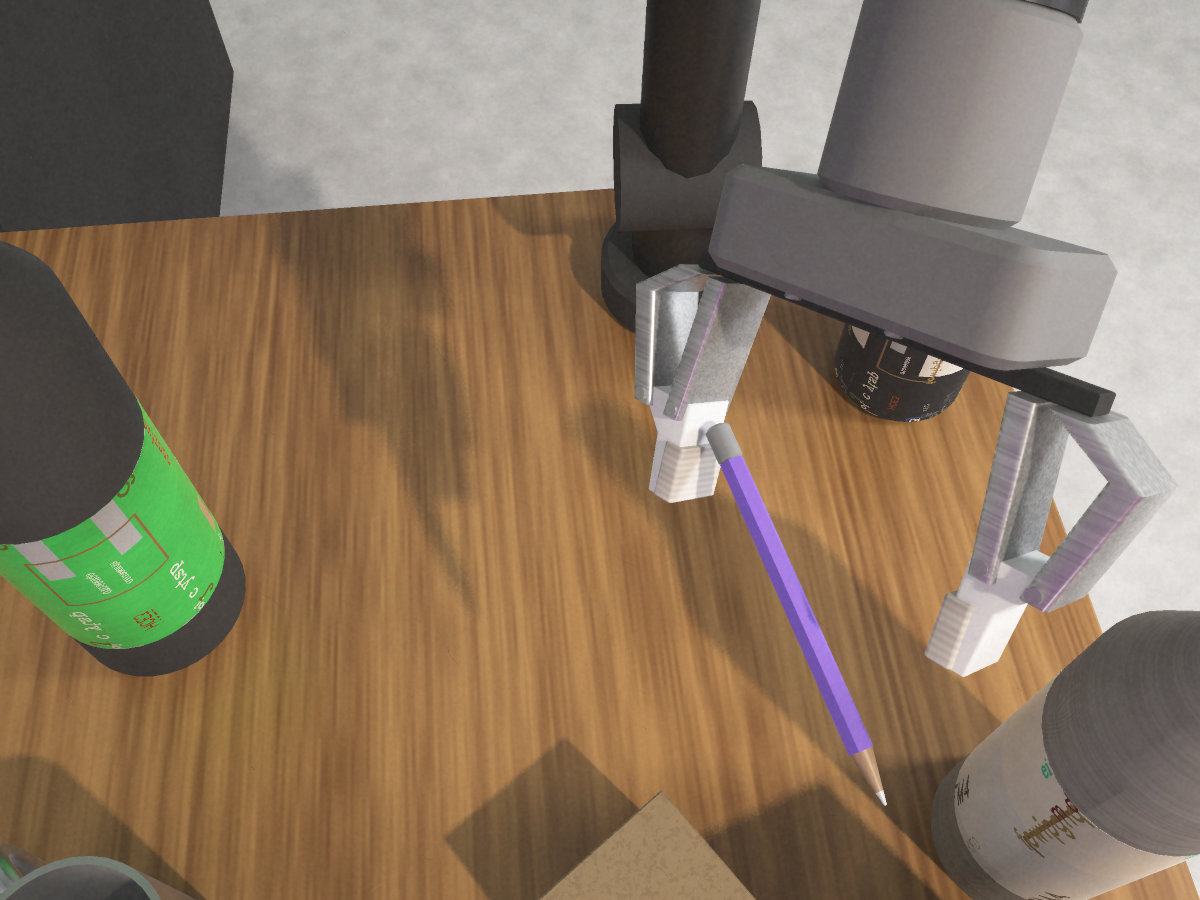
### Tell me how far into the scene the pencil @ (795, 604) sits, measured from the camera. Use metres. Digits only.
0.333

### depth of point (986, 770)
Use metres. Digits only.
0.450

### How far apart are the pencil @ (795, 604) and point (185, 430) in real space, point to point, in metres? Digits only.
0.430

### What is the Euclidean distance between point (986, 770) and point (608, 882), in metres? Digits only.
0.164

